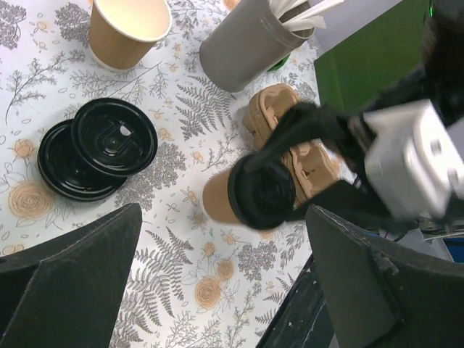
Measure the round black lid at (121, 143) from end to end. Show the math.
Real size ≈ 8.8 cm
Opposite edges: (83, 105), (145, 167)
Size in the image = √((145 - 83)² + (167 - 105)²) = 88 px
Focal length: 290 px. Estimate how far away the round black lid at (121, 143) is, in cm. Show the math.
Distance from the camera = focal length × real size / size in the image = 290 × 8.8 / 88 = 29.0 cm
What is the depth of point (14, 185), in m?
0.28
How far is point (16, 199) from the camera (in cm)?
28.2
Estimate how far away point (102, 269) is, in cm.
10.4
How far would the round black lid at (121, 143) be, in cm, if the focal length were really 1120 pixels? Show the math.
Distance from the camera = focal length × real size / size in the image = 1120 × 8.8 / 88 = 112.0 cm
